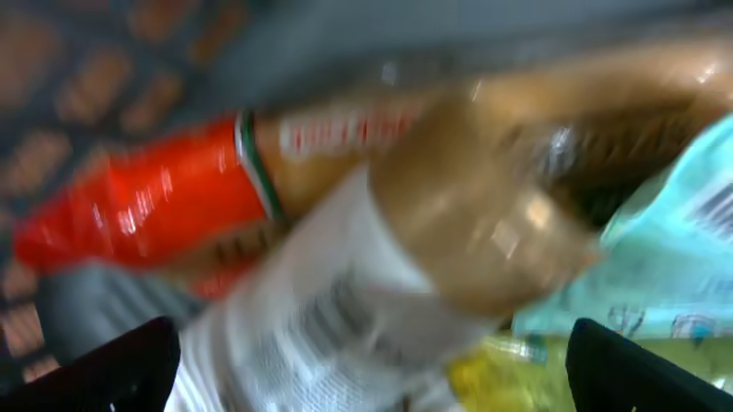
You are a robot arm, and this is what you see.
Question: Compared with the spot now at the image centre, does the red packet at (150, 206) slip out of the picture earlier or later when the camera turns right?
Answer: Earlier.

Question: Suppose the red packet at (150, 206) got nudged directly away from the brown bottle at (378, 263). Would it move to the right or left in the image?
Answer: Left.

